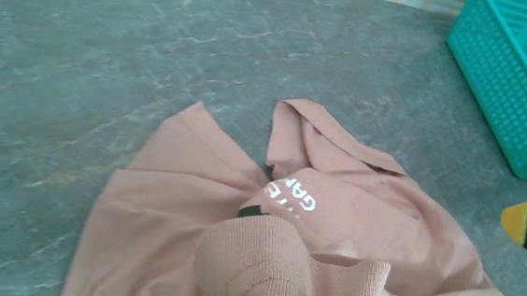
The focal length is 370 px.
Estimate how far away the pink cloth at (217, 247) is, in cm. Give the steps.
Actual span ≈ 33.4 cm
Edge pixels: (71, 267), (452, 217)
Span in the image = √((452 − 71)² + (267 − 217)²) = 384 px
Depth = focal length × actual span / span in the image = 370 × 33.4 / 384 = 32.2 cm
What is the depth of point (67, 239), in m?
0.272
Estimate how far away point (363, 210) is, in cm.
34.0
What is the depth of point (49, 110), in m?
0.307
